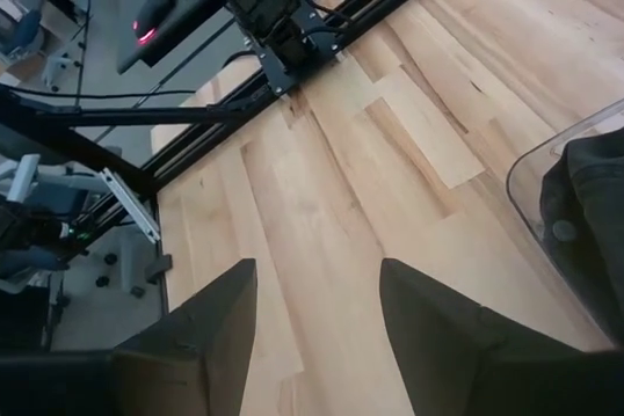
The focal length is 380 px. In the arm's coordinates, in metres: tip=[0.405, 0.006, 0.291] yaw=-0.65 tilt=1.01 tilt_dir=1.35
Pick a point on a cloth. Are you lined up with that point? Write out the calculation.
Cloth: at (602, 183)
Where the gripper would land, going straight down: (489, 376)
Offset right in the image: about 0.108 m
Offset up in the image: about 0.096 m
Image right, in the arm's axes = (cos(yaw), sin(yaw)) = (cos(-0.65), sin(-0.65)) = (0.796, -0.605)
Image up, in the arm's axes = (-sin(yaw), cos(yaw)) = (0.605, 0.796)
Move = offset right * image right + offset up * image up = 0.108 * (0.796, -0.605) + 0.096 * (0.605, 0.796) = (0.144, 0.011) m
Target = tip + move = (0.405, 0.006) + (0.144, 0.011) = (0.549, 0.017) m
Length of the move = sqrt(0.144^2 + 0.011^2) = 0.144 m
Lined up (within 0.02 m)? 0.144 >= 0.02, so no
